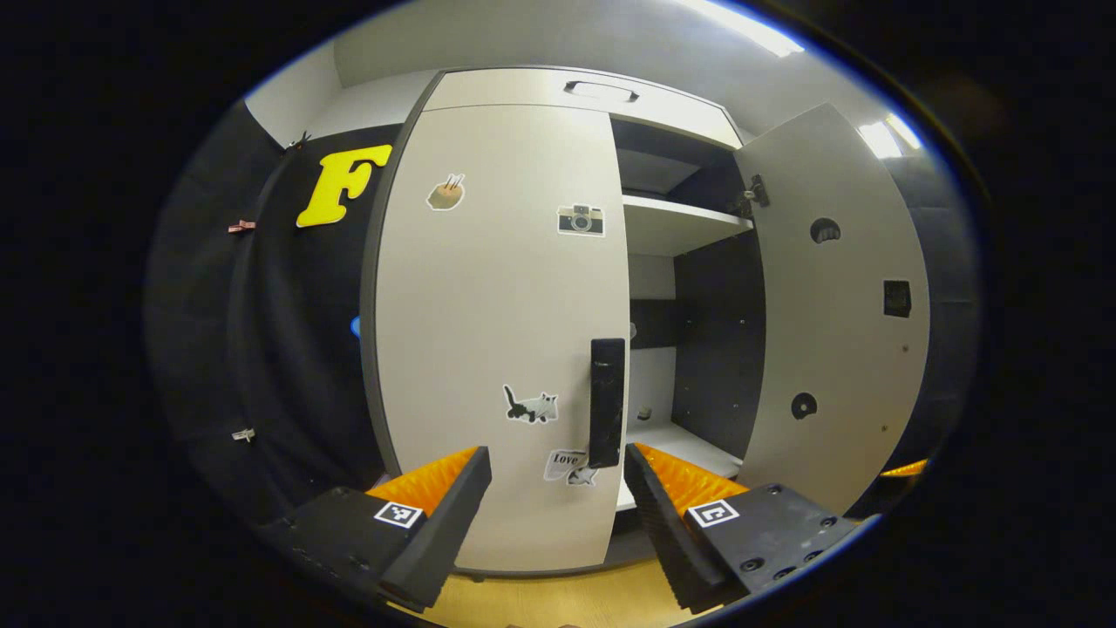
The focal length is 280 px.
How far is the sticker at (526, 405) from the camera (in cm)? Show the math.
Real size ≈ 4.9 cm
Edges: (507, 402), (557, 410)
Size in pixels = √((557 - 507)² + (410 - 402)²) = 51 px
Distance from the camera = focal length · real size / size in pixels = 280 · 4.9 / 51 = 26.9 cm
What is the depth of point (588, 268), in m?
0.263
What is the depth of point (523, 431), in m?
0.251
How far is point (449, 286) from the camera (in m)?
0.246
